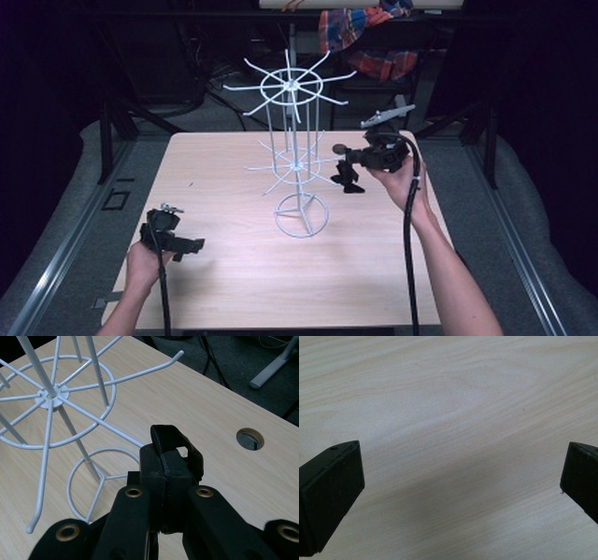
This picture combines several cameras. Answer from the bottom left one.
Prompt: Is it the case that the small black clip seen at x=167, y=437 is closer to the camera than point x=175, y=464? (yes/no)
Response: no

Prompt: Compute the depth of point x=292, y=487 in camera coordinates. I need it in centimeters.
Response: roughly 33.9 cm

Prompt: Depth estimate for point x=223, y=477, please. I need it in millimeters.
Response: roughly 347 mm

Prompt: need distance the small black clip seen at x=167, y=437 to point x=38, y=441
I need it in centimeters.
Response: roughly 34.7 cm

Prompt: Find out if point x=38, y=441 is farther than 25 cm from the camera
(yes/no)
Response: yes

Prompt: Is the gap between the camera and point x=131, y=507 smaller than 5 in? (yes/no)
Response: yes

